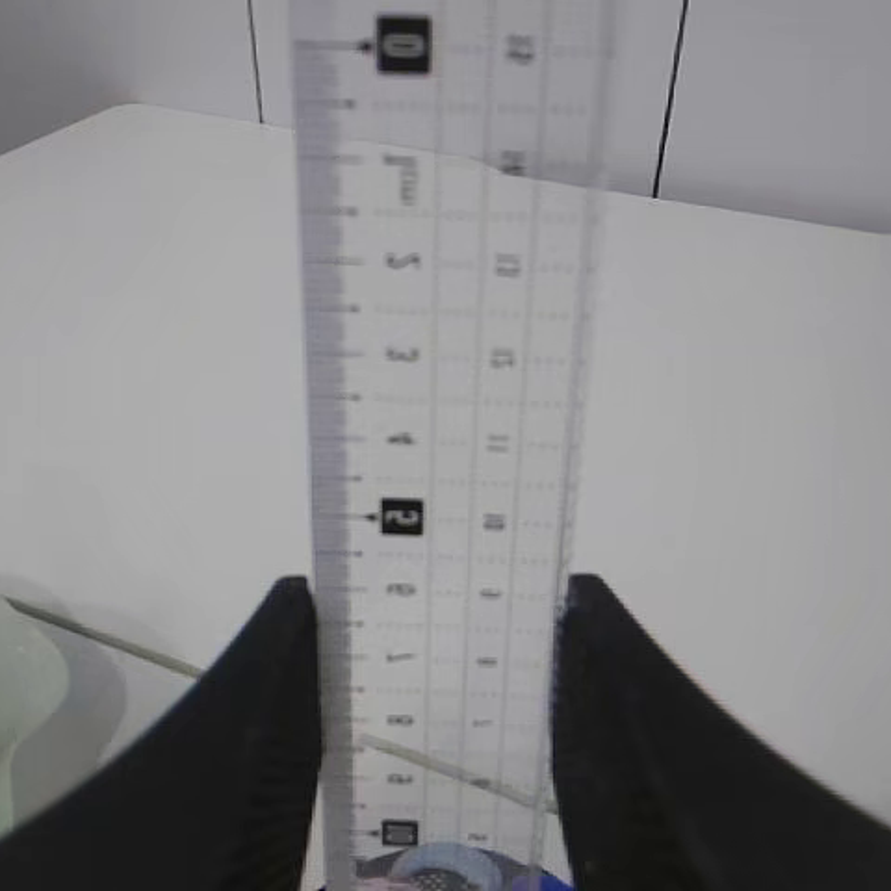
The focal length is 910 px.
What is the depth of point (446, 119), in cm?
8.8
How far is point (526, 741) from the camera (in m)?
0.118
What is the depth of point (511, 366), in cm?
9.7
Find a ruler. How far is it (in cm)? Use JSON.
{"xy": [451, 116], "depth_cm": 8.8}
